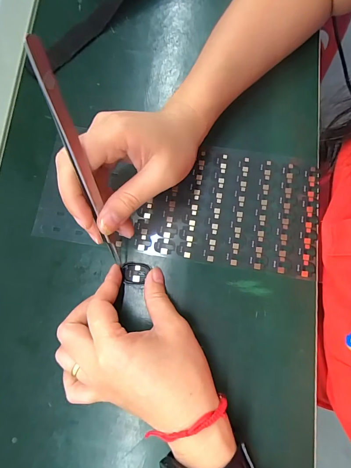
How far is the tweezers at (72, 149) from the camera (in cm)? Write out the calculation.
Edge pixels: (28, 34), (119, 264)
Physical size across the view ≈ 15.7 cm
Size in pixels = √((119 − 28)² + (264 − 34)²) = 247 px
Focal length ≈ 290 px
Distance = focal length × physical size / size in pixels = 290 × 15.7 / 247 = 18.4 cm
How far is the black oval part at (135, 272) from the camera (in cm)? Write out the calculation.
Edge pixels: (121, 269), (150, 269)
Physical size across the view ≈ 2.6 cm
Size in pixels = 150 − 121 = 29 px
Distance = focal length × physical size / size in pixels = 290 × 2.6 / 29 = 26.0 cm
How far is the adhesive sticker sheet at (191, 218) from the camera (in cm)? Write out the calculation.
Edge pixels: (41, 193), (317, 220)
Physical size across the view ≈ 25.5 cm
Size in pixels = √((317 − 41)² + (220 − 193)²) = 277 px
Distance = focal length × physical size / size in pixels = 290 × 25.5 / 277 = 26.7 cm
